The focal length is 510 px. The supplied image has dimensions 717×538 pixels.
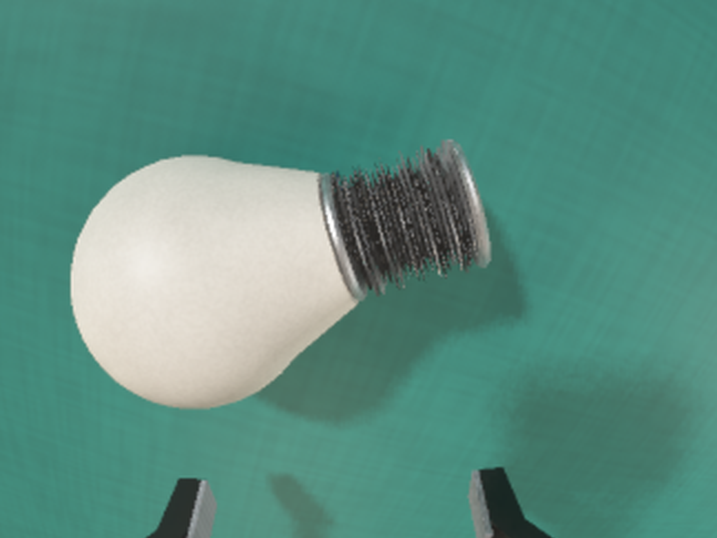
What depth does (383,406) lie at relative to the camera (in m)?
0.149

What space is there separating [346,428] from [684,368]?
0.115m

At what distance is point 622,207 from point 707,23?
0.055 metres

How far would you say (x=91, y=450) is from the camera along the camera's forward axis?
15.7 centimetres

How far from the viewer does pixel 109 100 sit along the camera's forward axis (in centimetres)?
10.8

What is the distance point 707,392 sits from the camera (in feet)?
0.498

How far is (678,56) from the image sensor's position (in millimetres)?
104

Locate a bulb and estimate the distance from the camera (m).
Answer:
[255,264], 0.081 m

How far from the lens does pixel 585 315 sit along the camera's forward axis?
13.6cm

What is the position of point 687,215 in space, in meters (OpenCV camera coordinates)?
(0.091, -0.017, 0.122)

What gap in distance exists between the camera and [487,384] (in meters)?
0.146

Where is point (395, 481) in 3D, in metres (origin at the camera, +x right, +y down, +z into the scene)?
(0.012, 0.072, 0.164)

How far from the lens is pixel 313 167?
11.7 cm

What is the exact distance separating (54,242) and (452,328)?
112 mm
